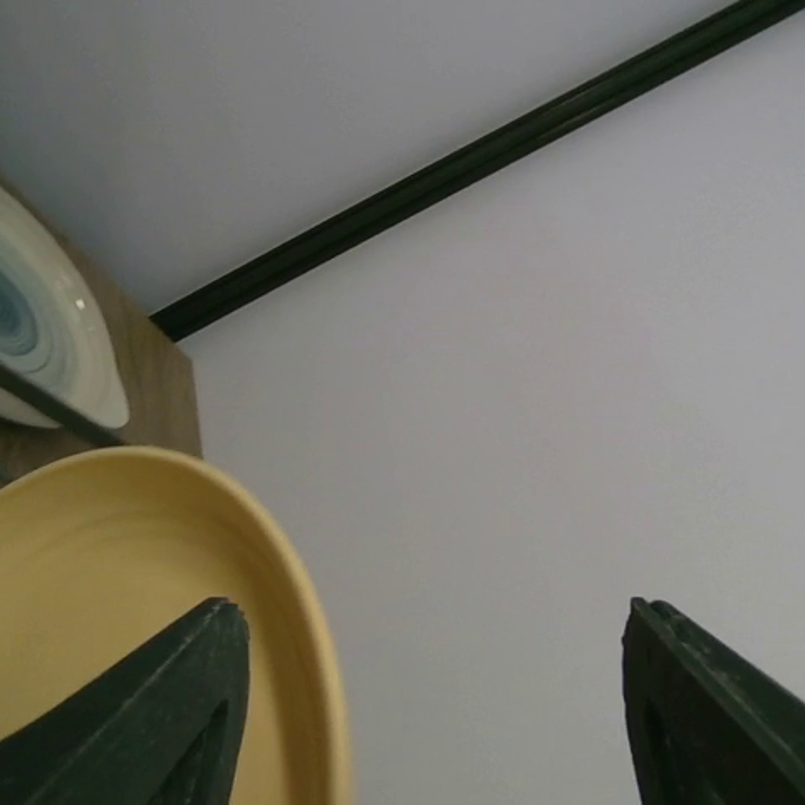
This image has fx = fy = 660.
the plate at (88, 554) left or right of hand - left
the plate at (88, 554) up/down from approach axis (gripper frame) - 6.3 centimeters down
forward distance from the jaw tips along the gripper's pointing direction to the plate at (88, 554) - 9.8 centimeters
